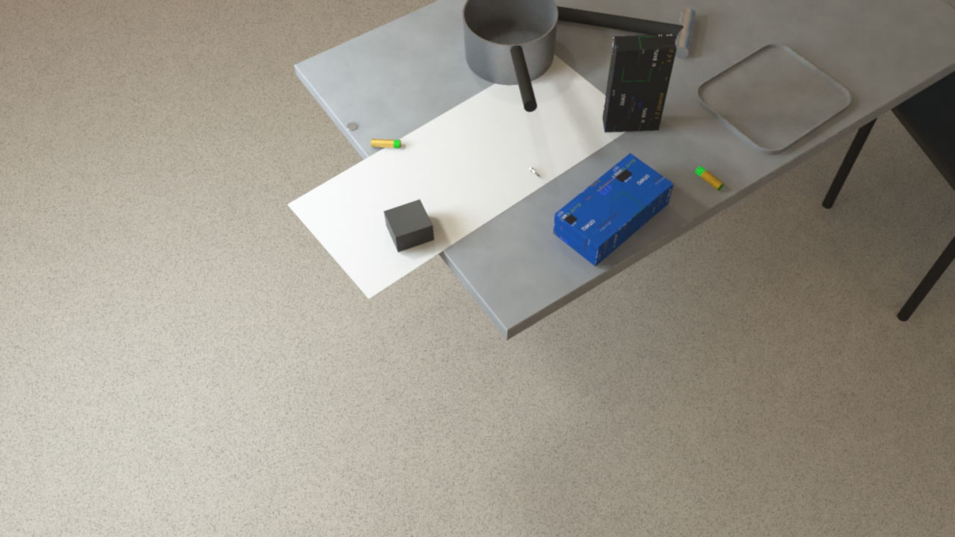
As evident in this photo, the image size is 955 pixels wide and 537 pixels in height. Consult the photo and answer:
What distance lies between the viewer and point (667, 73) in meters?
1.41

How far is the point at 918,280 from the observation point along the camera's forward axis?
2297mm

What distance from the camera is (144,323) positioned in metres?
2.27

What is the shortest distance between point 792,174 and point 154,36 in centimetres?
205.5

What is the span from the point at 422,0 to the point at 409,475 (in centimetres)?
166.5

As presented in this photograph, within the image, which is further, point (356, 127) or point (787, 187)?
point (787, 187)

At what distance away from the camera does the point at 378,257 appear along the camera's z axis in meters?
1.38

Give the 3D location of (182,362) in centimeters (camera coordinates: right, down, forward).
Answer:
(-73.9, 23.6, 219.9)

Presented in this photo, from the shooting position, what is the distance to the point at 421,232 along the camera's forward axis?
1368mm

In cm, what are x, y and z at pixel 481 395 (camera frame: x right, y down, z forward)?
(1.0, 30.9, 213.4)

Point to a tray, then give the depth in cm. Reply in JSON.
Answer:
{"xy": [772, 98], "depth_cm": 155.6}

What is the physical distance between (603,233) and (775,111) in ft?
1.46

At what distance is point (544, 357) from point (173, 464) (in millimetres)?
917

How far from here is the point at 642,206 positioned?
1.36 meters

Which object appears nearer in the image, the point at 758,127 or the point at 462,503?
the point at 758,127

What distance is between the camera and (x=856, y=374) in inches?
84.52

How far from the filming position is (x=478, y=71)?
159.2cm

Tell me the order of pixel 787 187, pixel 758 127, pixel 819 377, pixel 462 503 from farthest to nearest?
pixel 787 187
pixel 819 377
pixel 462 503
pixel 758 127
